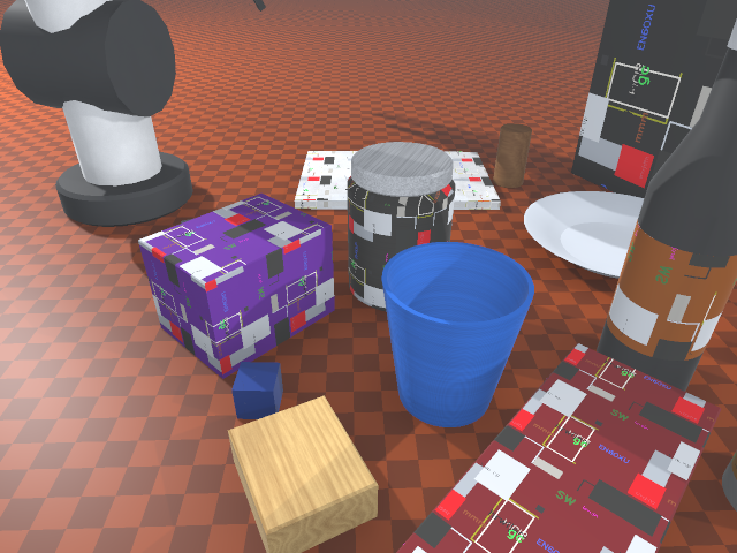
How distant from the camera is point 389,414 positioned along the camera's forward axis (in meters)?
0.34

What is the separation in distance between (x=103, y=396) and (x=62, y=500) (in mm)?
77

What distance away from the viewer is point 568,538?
0.20 m

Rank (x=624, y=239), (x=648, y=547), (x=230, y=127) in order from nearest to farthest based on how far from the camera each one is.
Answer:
(x=648, y=547), (x=624, y=239), (x=230, y=127)

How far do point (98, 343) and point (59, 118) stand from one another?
2.080 ft

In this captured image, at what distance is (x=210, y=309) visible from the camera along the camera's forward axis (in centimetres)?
33.6

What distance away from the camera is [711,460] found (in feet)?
1.03

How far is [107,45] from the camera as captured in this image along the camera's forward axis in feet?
1.53

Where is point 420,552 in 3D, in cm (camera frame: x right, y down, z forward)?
(1.9, 10.0, 19.4)

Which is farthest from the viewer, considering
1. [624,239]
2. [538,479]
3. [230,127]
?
[230,127]

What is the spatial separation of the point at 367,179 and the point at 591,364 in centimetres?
19.2

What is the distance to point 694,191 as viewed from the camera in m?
0.28

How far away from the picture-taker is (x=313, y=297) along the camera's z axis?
409mm

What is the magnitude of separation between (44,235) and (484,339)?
47.1 cm

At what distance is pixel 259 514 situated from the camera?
0.25 meters

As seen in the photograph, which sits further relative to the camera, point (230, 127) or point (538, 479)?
point (230, 127)

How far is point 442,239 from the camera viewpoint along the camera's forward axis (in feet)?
1.33

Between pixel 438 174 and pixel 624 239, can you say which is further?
pixel 624 239

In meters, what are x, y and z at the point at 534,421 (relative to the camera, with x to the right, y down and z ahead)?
(0.077, 0.067, 0.246)

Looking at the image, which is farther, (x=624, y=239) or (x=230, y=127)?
(x=230, y=127)

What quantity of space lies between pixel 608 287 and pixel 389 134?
0.45 metres

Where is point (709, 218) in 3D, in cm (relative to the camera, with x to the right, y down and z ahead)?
(17.8, -3.0, 27.8)

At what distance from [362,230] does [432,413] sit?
0.14m
